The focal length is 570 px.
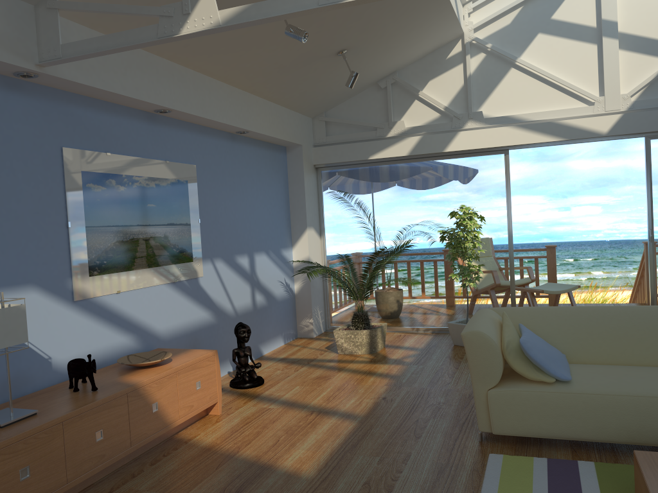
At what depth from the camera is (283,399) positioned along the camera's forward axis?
426cm

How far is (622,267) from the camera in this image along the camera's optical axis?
1161 centimetres

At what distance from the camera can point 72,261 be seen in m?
3.48

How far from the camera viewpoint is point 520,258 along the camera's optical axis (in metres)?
7.95

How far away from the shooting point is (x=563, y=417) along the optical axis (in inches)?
119

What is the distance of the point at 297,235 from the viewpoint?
6.52m

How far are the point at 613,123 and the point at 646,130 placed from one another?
0.30 meters

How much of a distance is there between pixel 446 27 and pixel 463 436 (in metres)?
4.12

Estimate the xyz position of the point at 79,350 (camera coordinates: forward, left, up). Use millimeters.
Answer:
(3509, 1537, -643)

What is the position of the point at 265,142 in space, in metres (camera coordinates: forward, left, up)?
(6.02, 0.67, 1.10)

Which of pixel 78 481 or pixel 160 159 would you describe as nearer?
pixel 78 481

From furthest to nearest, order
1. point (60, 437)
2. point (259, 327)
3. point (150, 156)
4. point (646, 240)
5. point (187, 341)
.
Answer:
point (646, 240)
point (259, 327)
point (187, 341)
point (150, 156)
point (60, 437)

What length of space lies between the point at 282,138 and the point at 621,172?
849 centimetres

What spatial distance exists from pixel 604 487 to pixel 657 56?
180 inches

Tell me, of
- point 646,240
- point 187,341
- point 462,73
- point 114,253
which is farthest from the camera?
point 646,240

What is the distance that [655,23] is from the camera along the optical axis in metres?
5.51

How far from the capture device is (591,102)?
5747mm

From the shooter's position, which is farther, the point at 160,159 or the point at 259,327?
the point at 259,327

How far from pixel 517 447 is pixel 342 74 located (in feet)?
13.2

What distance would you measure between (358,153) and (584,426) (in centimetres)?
420

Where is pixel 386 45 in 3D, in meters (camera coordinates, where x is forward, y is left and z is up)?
(5.55, -0.56, 1.96)

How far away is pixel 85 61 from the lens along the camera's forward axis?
11.1 feet

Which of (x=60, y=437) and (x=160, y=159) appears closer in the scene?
(x=60, y=437)
